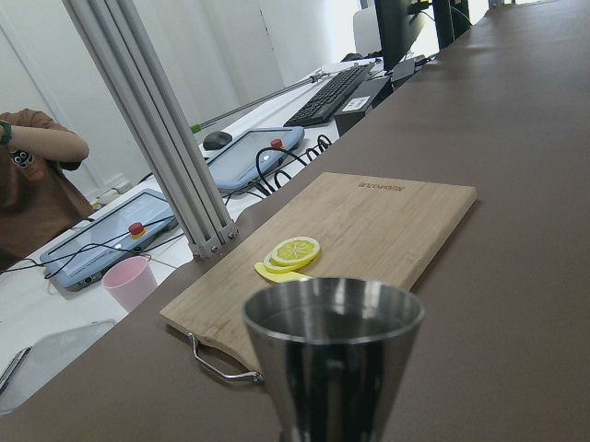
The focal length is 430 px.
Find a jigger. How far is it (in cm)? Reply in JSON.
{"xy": [333, 331], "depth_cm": 13.6}
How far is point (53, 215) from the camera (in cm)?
138.1
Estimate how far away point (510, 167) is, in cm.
56.2
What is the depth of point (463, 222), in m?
0.495
